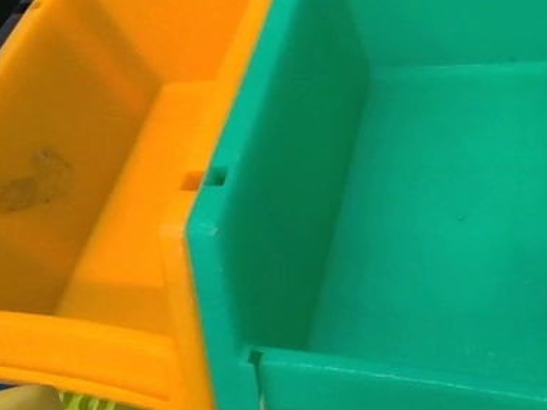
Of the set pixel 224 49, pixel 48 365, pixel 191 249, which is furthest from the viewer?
pixel 224 49

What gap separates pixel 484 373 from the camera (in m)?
0.18

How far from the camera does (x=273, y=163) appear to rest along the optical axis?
18.2cm

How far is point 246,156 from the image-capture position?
0.17 meters

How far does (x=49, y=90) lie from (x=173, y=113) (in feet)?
0.21

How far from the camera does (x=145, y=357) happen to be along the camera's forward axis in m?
0.18

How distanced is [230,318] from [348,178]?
99 millimetres

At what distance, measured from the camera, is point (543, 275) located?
187 millimetres

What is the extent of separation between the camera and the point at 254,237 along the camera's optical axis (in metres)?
0.17

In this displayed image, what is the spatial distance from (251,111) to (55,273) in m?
0.14

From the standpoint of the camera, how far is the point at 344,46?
0.23m

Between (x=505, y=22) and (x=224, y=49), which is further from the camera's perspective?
(x=224, y=49)

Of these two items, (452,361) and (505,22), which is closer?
(452,361)

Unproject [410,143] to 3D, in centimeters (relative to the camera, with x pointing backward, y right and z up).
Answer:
(-23.6, 5.8, 2.6)

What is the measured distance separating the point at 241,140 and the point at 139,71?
15.7 cm

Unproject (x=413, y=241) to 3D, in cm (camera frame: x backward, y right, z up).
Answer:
(-21.1, 5.3, -1.4)

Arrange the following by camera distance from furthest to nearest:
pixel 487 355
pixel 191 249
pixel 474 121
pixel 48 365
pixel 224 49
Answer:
pixel 224 49 > pixel 474 121 > pixel 48 365 > pixel 487 355 > pixel 191 249

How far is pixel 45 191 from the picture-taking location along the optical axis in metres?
0.26

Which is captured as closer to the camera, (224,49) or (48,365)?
(48,365)

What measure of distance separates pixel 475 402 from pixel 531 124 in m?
0.13

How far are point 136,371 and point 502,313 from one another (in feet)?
0.40

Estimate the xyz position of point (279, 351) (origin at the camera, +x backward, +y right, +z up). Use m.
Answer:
(-0.161, 0.002, -0.041)

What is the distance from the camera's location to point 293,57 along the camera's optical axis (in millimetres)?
191
